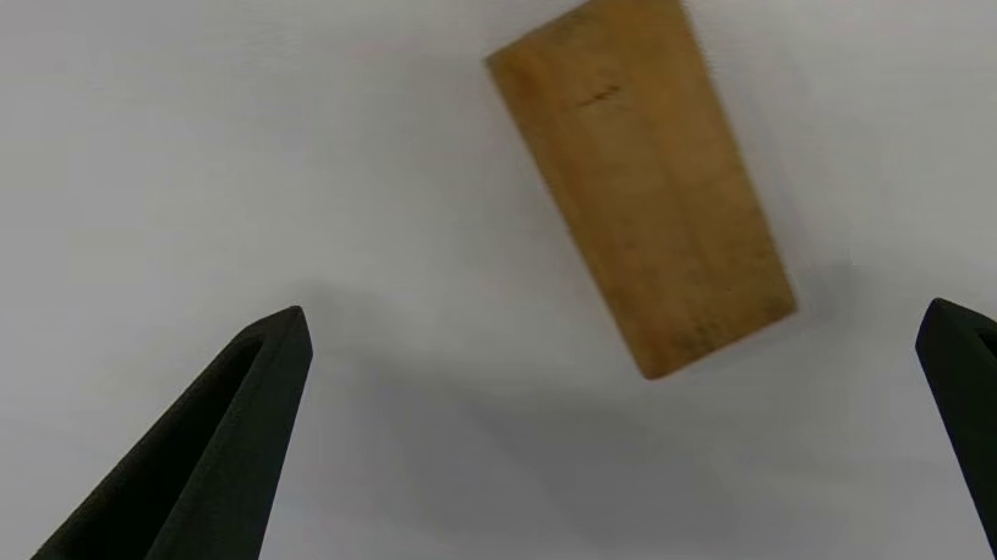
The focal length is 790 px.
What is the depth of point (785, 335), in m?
0.179
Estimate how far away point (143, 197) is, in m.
0.154
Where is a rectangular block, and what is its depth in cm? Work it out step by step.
Pixel: (600, 77)
Opposite edges: (573, 9), (735, 338)
Apparent size = √((735 − 573)² + (338 − 9)²) = 367 px
Physical size ≈ 6.6 cm
Depth = focal length × physical size / apparent size = 790 × 6.6 / 367 = 14.2 cm
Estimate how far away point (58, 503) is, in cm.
17.9
